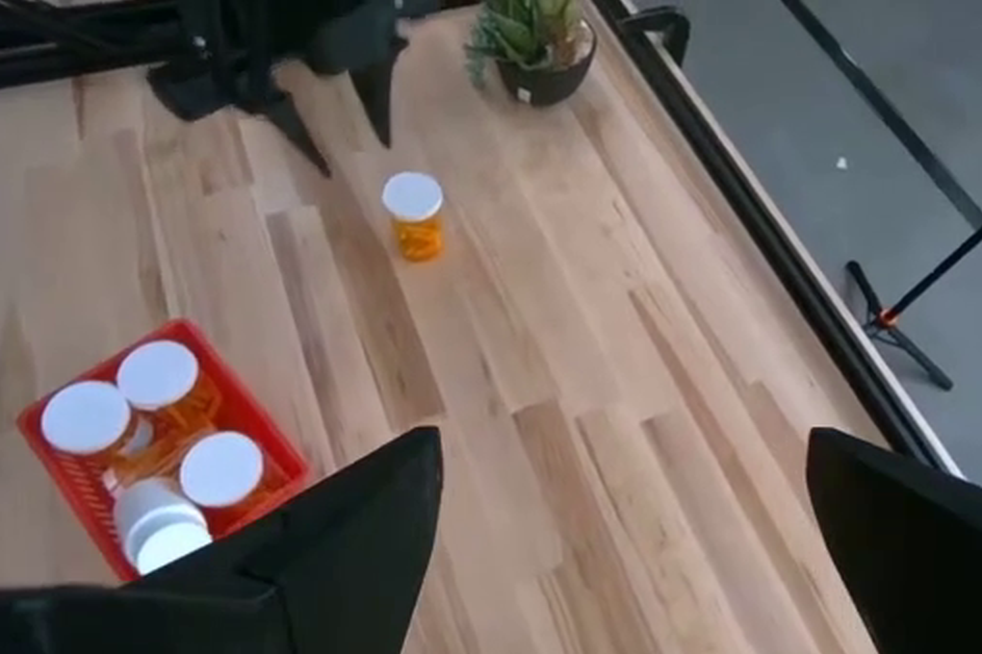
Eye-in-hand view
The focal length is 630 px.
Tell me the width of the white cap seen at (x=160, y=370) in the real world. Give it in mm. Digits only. 44
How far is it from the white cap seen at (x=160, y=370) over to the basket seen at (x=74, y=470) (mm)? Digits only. 87
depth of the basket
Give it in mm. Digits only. 373
